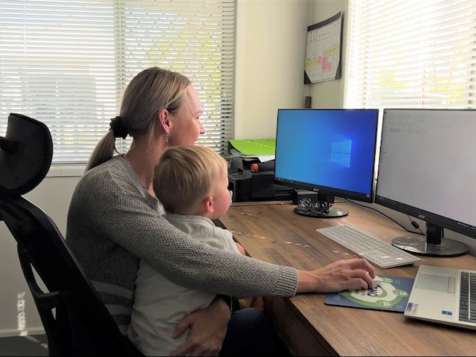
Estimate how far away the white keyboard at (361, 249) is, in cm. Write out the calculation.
Edges: (316, 230), (419, 260)
Real size ~ 34.2 cm
Size in the image = sqrt((419 - 316)**2 + (260 - 230)**2) = 107 px
Focal length ~ 480 px
Depth = focal length * real size / size in the image = 480 * 34.2 / 107 = 153.4 cm
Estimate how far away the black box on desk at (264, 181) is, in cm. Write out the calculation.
Edges: (230, 189), (292, 189)
Real size ~ 30.4 cm
Size in the image = 292 - 230 = 62 px
Depth = focal length * real size / size in the image = 480 * 30.4 / 62 = 235.4 cm
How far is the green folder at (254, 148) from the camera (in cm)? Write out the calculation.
Edges: (227, 148), (275, 147)
Real size ~ 26.4 cm
Size in the image = sqrt((275 - 227)**2 + (148 - 147)**2) = 48 px
Depth = focal length * real size / size in the image = 480 * 26.4 / 48 = 264.0 cm
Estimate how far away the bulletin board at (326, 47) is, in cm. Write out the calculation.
Edges: (342, 11), (304, 84)
Real size ~ 44.2 cm
Size in the image = sqrt((342 - 304)**2 + (84 - 11)**2) = 82 px
Depth = focal length * real size / size in the image = 480 * 44.2 / 82 = 258.7 cm
